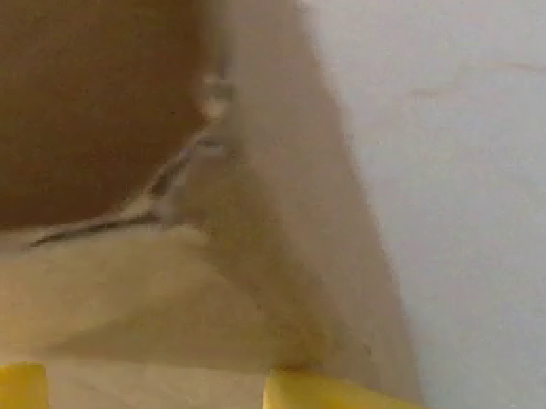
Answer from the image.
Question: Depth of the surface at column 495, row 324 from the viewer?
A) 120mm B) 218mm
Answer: B

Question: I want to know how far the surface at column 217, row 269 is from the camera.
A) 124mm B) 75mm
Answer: B

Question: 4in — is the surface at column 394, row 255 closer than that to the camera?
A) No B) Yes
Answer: A

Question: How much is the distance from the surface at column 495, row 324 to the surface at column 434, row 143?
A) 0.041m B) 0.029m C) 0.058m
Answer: C

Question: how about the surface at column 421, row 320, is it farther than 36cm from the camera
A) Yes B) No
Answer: B

